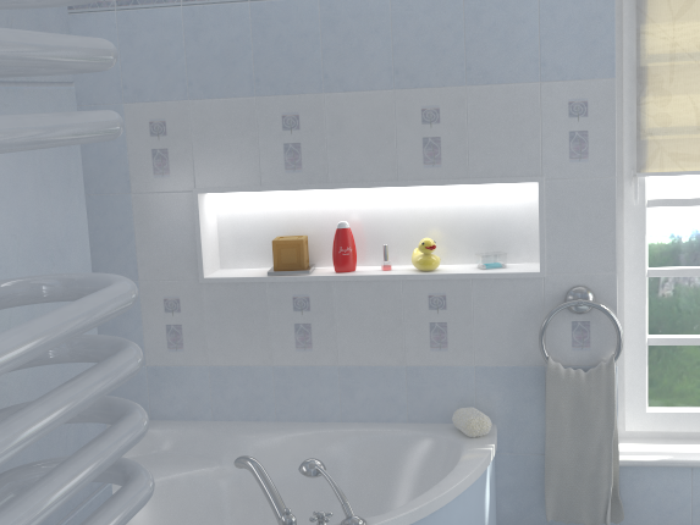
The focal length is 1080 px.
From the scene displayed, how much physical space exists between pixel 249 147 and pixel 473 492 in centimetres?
147

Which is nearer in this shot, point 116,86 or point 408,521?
point 408,521

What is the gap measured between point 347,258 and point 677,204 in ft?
3.95

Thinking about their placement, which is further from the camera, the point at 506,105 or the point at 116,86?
the point at 116,86

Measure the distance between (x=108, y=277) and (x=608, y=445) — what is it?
3362 mm

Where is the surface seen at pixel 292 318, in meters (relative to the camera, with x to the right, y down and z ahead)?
(-0.21, 0.21, 4.03)

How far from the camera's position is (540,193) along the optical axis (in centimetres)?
377

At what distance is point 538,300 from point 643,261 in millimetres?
431

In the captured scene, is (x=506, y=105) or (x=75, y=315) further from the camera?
(x=506, y=105)

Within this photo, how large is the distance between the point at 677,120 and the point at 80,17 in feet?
7.17

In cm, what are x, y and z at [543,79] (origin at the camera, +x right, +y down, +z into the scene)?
(66, -62, 372)

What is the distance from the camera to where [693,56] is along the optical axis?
149 inches

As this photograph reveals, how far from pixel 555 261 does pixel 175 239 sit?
1403mm

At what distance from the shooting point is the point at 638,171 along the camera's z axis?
3869 mm

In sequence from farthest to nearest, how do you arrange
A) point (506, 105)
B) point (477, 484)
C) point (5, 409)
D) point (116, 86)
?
point (116, 86) > point (506, 105) > point (477, 484) > point (5, 409)

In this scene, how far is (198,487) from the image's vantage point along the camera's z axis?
385cm

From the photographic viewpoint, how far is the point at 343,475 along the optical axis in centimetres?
393

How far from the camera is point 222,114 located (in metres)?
3.96

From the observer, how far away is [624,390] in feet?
13.2

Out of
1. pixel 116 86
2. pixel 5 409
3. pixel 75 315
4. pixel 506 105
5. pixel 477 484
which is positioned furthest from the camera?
pixel 116 86

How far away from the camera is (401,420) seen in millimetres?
4008

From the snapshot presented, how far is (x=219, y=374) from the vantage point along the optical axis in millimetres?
4120

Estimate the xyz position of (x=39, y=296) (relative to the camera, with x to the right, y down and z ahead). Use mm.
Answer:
(-193, 21, 674)
